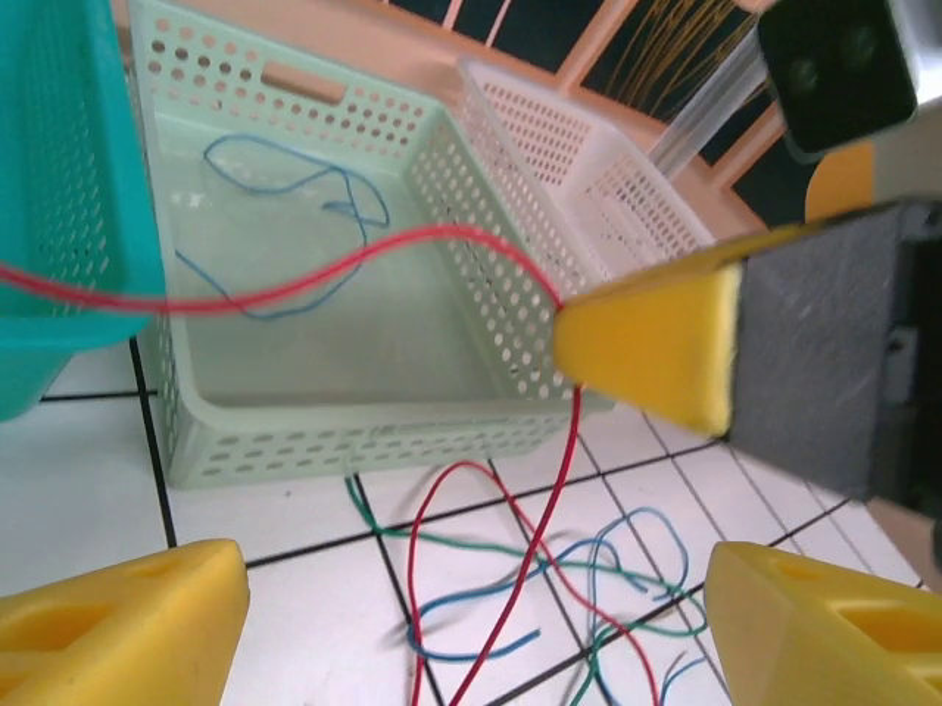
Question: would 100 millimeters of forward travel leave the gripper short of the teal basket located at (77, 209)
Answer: yes

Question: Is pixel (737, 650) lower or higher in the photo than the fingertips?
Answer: Pixel (737, 650) is lower in the photo.

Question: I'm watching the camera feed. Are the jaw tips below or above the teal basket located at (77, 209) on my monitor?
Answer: The jaw tips appear below the teal basket located at (77, 209) in the photo.

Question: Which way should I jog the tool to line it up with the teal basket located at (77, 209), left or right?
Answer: With respect to the fingers, the teal basket located at (77, 209) is located on the left.

